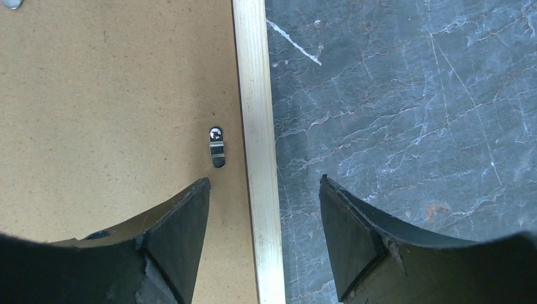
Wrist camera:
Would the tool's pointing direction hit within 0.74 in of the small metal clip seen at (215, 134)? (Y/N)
N
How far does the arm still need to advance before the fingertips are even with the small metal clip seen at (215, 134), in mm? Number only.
25
